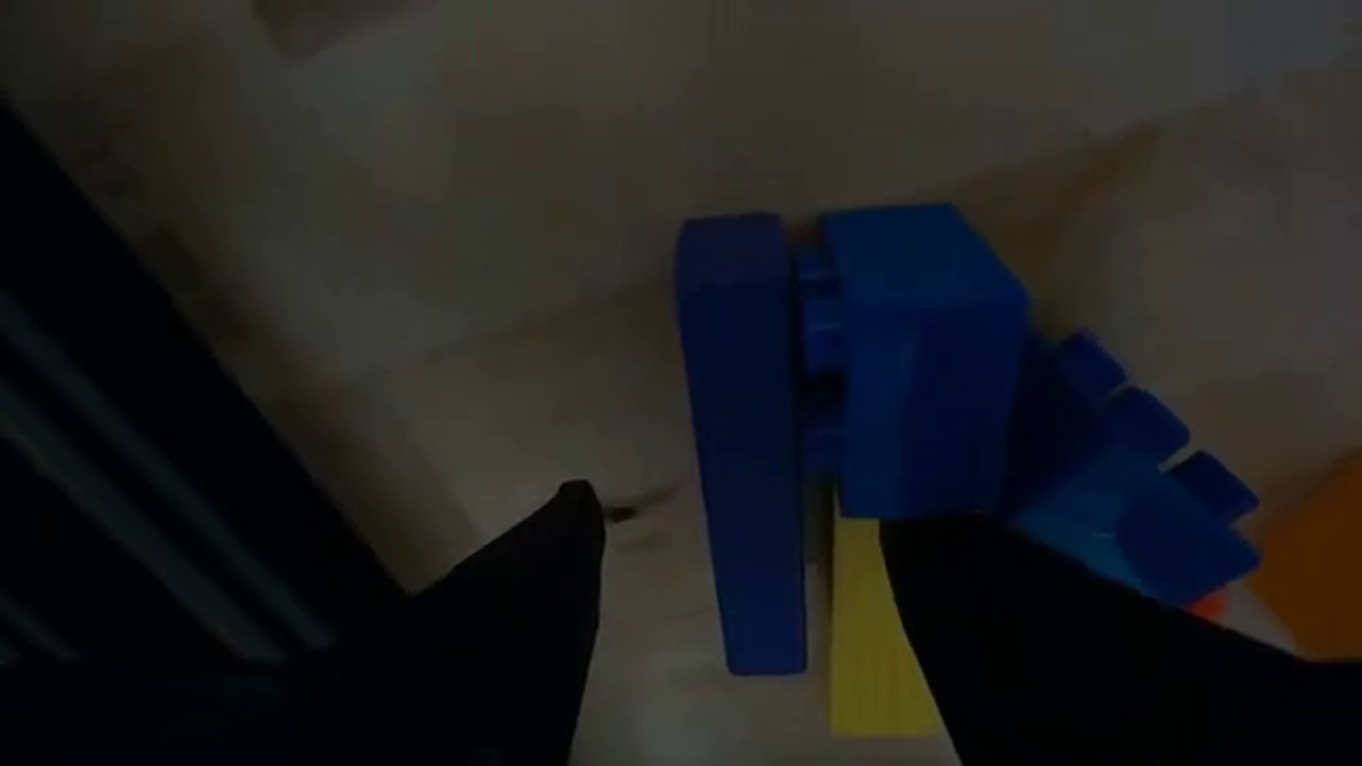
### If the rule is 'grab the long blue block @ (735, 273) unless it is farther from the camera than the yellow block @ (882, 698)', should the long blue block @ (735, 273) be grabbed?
yes

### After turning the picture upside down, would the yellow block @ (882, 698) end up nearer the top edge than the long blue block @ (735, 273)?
yes

